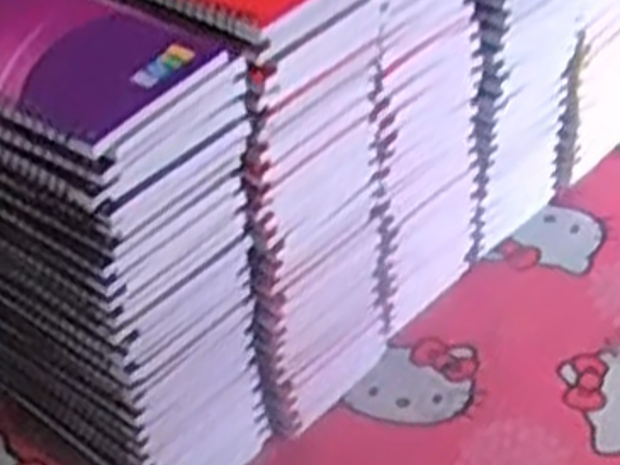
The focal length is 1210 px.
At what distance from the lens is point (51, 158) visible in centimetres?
50.0

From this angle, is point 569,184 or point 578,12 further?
point 569,184

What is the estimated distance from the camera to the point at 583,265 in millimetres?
815

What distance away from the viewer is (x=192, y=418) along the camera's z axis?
67.0 centimetres

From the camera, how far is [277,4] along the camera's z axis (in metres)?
0.57

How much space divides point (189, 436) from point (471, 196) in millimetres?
237

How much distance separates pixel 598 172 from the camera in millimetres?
884

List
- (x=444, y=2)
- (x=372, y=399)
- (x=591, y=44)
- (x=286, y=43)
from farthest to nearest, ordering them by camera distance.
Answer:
1. (x=591, y=44)
2. (x=372, y=399)
3. (x=444, y=2)
4. (x=286, y=43)

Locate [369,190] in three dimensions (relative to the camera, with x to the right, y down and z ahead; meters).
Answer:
(0.033, -0.023, 0.677)

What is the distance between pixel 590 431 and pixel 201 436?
227mm

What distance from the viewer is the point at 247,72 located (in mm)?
536

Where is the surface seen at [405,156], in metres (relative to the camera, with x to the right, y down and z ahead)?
(0.054, -0.043, 0.689)

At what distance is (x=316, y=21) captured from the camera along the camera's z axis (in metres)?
0.56

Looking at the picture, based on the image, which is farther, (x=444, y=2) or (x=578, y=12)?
(x=578, y=12)

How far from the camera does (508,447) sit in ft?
2.29

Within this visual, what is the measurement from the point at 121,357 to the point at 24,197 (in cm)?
9.2

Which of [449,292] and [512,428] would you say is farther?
[449,292]

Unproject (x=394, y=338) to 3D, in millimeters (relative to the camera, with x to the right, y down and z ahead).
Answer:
(54, 67, 761)

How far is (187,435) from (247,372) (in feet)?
0.16

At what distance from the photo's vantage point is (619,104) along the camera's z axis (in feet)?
2.93

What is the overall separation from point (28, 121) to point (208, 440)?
25.4 cm

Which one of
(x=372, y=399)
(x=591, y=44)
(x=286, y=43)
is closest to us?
(x=286, y=43)

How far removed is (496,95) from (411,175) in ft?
0.27
